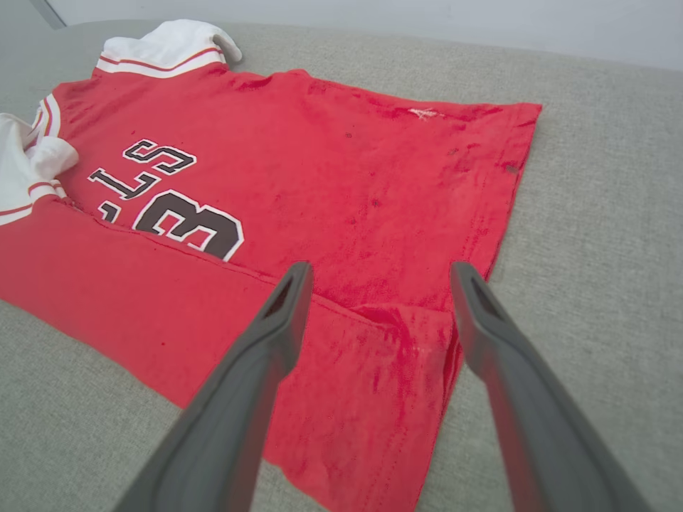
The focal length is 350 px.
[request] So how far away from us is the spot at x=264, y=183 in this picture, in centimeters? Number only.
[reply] 24.1
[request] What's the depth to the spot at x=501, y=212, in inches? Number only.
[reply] 7.5
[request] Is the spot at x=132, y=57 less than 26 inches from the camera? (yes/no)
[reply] yes
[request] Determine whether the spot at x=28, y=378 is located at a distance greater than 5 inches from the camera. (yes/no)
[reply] yes
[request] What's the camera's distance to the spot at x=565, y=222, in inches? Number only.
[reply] 7.2
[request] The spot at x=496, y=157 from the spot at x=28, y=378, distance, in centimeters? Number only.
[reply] 31.3
